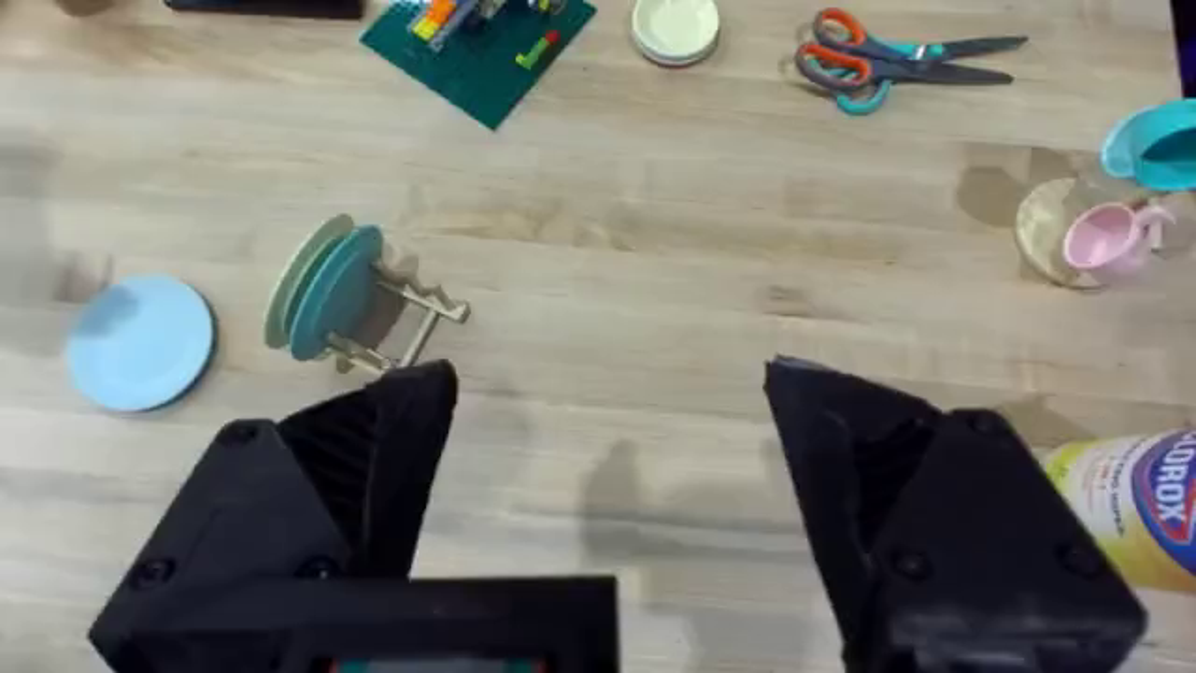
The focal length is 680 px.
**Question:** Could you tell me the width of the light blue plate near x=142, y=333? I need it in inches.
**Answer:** 4.6 in

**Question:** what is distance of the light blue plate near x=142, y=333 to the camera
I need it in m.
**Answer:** 0.567 m

